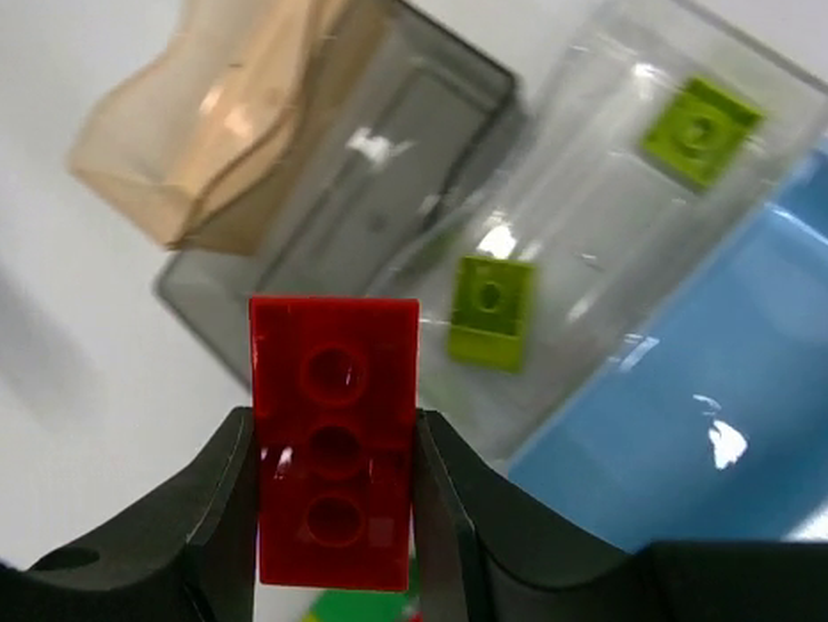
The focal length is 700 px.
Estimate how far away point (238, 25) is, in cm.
36.7
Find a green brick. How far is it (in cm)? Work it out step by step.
Position in the image: (706, 121)
Endpoints: (667, 107), (734, 156)
Size in the image = sqrt((734 - 667)^2 + (156 - 107)^2) = 83 px
Physical size ≈ 3.2 cm
Depth = focal length * physical size / size in the image = 700 * 3.2 / 83 = 27.0 cm
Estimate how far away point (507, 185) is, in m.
0.311
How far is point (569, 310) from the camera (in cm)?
29.9
